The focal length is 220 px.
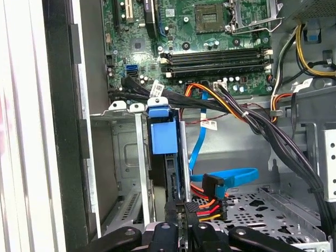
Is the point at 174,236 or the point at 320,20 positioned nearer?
the point at 174,236

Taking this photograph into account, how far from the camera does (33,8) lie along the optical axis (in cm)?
34.2

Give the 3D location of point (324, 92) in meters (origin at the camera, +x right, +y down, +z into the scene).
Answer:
(0.156, -0.033, 0.214)

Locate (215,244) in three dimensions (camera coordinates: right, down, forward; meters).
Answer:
(0.020, 0.049, 0.088)

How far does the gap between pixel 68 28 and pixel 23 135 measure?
253 mm

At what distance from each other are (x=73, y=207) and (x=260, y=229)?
18.6cm

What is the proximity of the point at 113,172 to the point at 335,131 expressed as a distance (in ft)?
0.870

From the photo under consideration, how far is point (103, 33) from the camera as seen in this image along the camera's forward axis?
1.057 feet

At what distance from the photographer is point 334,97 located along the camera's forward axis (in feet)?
0.683

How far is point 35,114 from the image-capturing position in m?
0.344

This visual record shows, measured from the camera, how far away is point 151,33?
0.940 feet

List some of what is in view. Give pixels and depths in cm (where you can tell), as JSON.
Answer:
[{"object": "blue cable", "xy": [228, 175]}, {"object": "board", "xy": [211, 29], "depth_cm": 32.1}, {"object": "disk", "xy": [164, 139], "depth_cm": 18.3}]

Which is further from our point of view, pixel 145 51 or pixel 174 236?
pixel 145 51

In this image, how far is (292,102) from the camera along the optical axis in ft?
0.858

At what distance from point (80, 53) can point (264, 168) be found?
30.6cm

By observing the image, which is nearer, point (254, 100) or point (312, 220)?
point (312, 220)

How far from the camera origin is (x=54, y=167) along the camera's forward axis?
34.4cm

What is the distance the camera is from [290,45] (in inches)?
12.34
